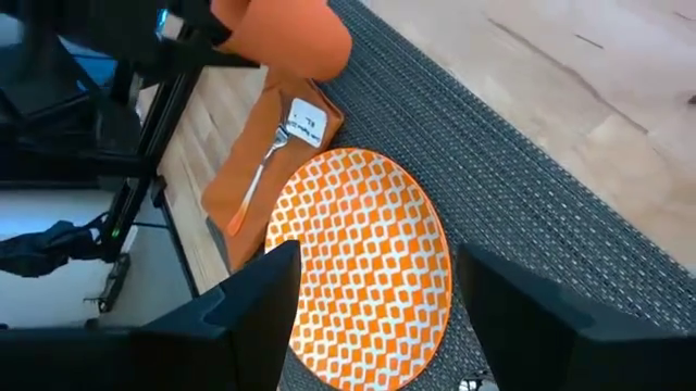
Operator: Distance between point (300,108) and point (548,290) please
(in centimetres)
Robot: 30.3 centimetres
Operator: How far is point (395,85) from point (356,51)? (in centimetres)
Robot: 6.3 centimetres
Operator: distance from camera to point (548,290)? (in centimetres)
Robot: 7.3 centimetres
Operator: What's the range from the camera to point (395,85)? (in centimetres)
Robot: 31.2 centimetres
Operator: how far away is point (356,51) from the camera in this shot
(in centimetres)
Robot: 34.3 centimetres
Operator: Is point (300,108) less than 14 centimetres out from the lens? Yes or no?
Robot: No
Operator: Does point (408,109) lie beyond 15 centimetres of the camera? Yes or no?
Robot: Yes
